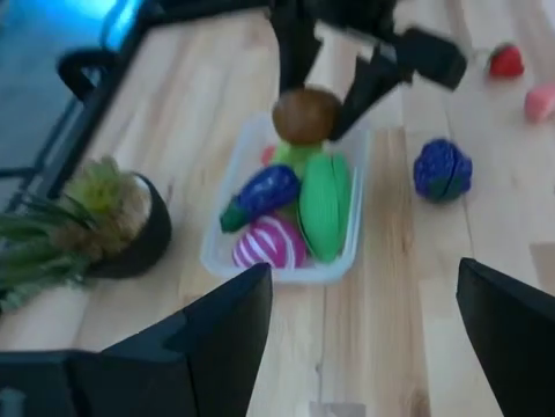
Counting objects from the left edge of the photo, would the glossy purple-blue toy vegetable at (443, 166) be counted before the glossy purple toy eggplant at (271, 190)?
Answer:
no
Listing the glossy purple-blue toy vegetable at (443, 166) and the glossy purple toy eggplant at (271, 190) by position from left to right, someone accidentally reversed the order. Which ended up last, the glossy purple-blue toy vegetable at (443, 166) or the glossy purple toy eggplant at (271, 190)?
Answer:
the glossy purple toy eggplant
